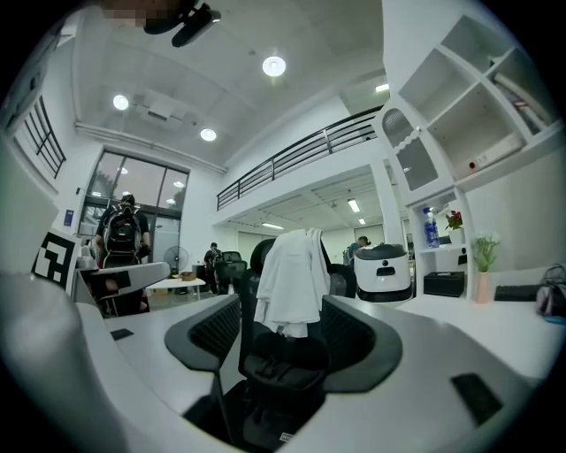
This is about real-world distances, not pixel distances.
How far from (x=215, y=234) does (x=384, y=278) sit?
4.972 m

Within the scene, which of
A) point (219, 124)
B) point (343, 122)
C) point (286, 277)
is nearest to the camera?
point (286, 277)

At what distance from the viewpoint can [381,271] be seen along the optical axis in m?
0.992

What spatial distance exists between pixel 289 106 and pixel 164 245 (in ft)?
18.465

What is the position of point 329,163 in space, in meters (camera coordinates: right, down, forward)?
(0.898, -1.242, 2.223)

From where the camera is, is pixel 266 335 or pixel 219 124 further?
pixel 219 124

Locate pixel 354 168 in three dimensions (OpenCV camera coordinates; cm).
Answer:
(123.1, -104.1, 195.2)

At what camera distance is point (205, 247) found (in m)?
4.292

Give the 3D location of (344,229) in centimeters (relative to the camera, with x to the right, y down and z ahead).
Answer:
(268.7, -4.7, 530.0)

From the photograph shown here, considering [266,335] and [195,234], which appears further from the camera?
[195,234]

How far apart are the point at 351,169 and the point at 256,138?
339.5cm

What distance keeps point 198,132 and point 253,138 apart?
1.970 m

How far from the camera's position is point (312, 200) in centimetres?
345.1

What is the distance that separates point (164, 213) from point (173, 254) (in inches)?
53.81

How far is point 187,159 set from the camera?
394.1 cm

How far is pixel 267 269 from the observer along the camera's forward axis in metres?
0.530

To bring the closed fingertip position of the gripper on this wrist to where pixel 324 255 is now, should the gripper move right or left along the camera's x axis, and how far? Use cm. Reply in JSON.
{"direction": "right", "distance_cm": 16.9}

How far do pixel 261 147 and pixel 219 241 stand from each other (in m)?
3.598

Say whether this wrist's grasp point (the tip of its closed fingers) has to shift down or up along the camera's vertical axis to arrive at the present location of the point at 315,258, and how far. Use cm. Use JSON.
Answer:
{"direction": "down", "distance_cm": 4.8}

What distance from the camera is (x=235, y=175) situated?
4.428 meters

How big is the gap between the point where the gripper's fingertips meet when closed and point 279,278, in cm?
38.0

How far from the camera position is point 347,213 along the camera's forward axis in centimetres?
451.8

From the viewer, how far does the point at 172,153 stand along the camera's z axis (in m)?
3.480

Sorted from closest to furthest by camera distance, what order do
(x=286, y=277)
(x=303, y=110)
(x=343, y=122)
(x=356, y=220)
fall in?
(x=286, y=277) < (x=343, y=122) < (x=303, y=110) < (x=356, y=220)

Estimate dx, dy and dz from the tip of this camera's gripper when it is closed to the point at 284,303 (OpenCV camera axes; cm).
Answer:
(2.0, 19.2, 31.4)

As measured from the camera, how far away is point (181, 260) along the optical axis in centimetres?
358.2

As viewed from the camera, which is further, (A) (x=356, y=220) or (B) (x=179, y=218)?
(A) (x=356, y=220)
